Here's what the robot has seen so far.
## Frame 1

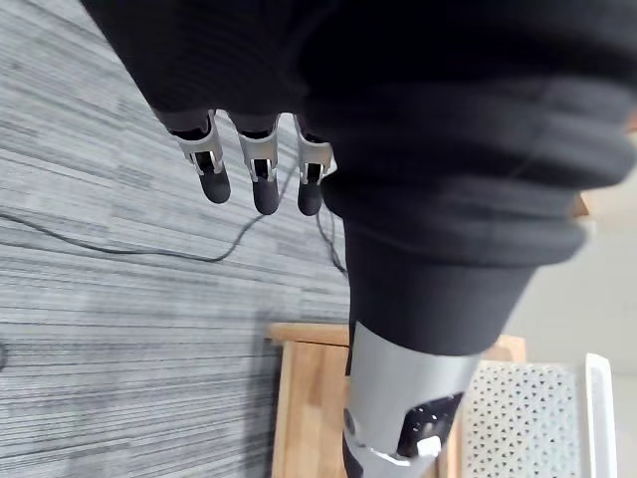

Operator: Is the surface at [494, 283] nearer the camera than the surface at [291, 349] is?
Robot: Yes
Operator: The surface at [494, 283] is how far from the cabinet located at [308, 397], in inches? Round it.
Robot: 25 inches
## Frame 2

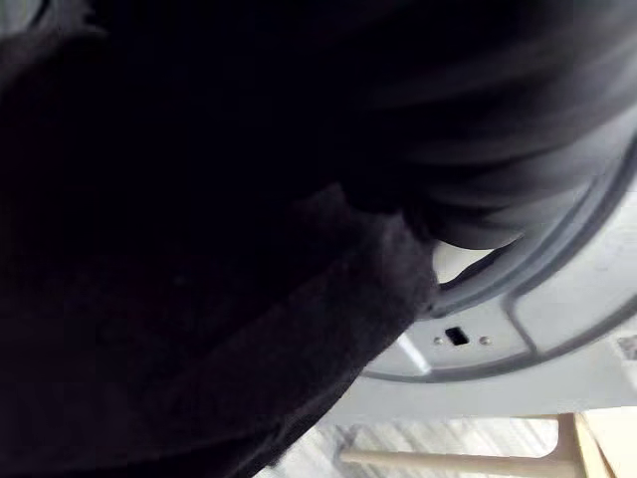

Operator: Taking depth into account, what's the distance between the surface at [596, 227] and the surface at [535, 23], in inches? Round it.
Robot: 6 inches
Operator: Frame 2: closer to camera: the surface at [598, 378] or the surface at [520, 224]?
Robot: The surface at [520, 224]
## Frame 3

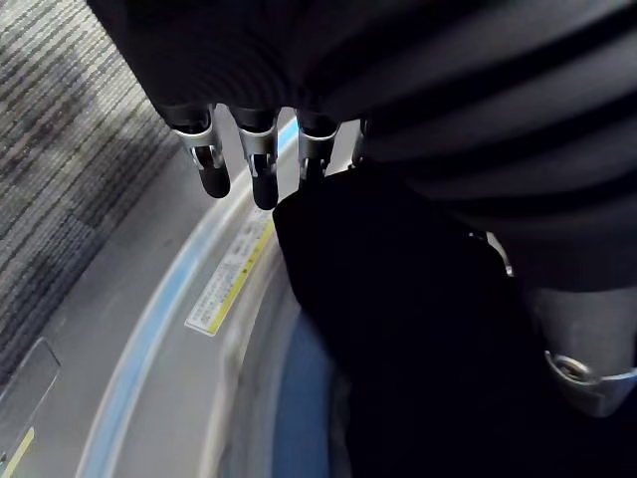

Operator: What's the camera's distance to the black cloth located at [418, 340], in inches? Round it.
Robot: 4 inches
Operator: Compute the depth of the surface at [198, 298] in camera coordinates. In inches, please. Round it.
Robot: 7 inches
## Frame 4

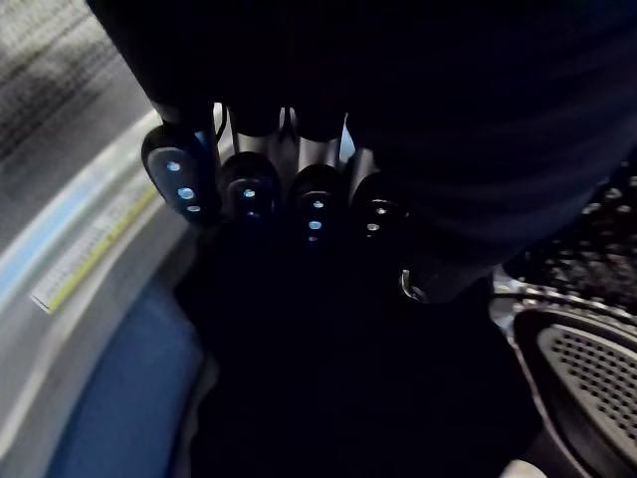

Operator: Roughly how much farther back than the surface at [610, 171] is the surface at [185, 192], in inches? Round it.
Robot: 1 inch
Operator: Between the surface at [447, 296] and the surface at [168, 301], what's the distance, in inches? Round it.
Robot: 5 inches
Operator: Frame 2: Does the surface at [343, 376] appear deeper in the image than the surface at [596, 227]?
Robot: No
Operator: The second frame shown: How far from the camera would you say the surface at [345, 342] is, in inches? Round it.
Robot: 3 inches
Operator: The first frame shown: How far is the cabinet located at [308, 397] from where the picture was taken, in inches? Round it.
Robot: 24 inches
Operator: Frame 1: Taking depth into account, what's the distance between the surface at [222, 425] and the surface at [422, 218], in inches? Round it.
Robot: 30 inches
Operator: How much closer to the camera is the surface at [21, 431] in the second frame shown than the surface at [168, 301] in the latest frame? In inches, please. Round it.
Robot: 3 inches
